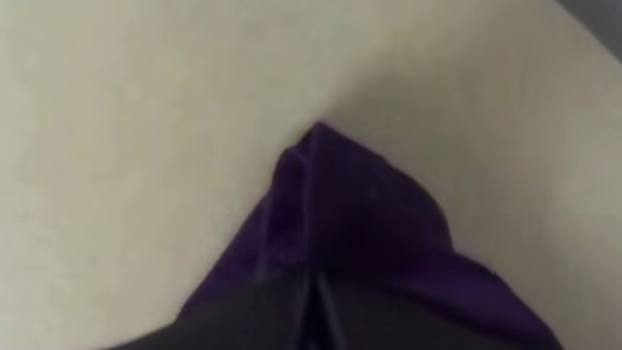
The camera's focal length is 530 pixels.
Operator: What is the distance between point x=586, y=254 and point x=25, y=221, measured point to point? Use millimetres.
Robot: 211
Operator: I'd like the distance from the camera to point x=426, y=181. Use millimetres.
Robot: 169
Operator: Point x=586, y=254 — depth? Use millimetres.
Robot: 204
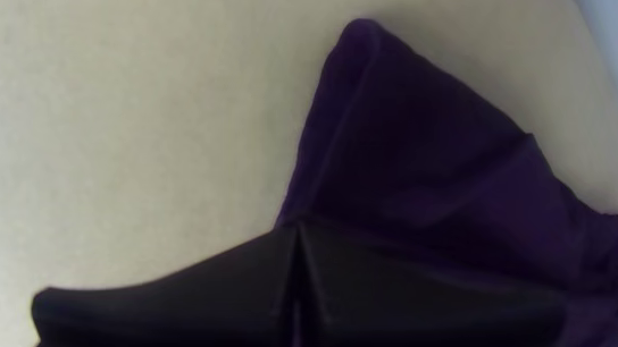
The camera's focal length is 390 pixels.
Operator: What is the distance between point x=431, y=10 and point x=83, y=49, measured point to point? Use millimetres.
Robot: 165
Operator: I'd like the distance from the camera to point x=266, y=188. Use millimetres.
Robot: 152
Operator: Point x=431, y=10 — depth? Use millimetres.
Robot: 185
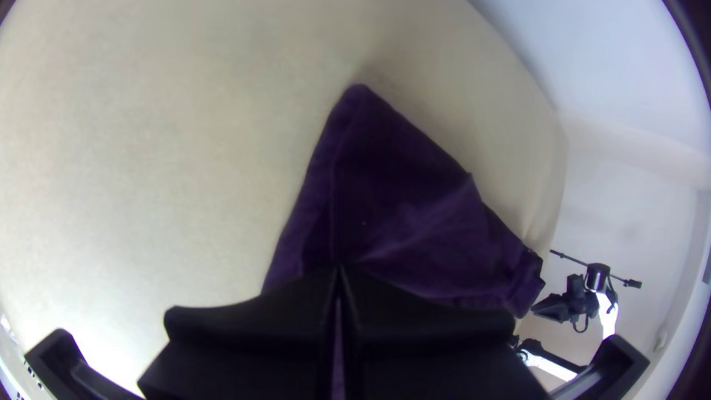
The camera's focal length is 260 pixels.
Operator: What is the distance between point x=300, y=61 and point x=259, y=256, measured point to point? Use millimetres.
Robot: 119
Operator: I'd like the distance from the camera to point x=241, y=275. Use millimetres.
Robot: 144
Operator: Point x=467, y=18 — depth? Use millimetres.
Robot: 197
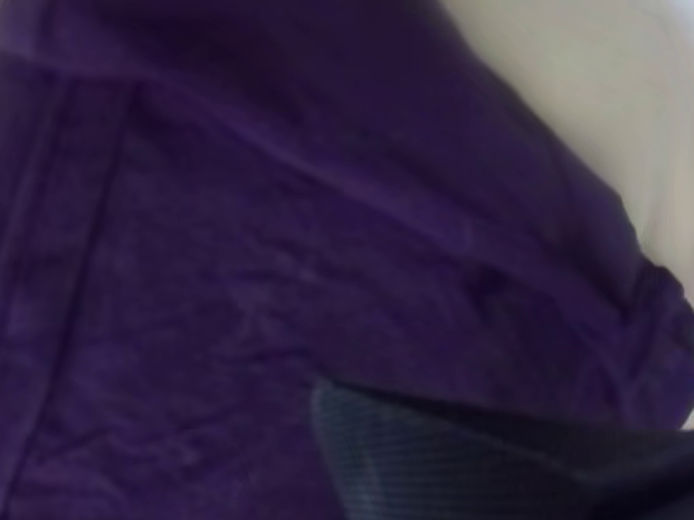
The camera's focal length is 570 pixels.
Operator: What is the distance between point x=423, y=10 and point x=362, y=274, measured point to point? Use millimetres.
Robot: 123
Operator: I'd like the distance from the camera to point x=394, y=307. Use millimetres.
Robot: 247
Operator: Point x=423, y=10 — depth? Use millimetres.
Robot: 245
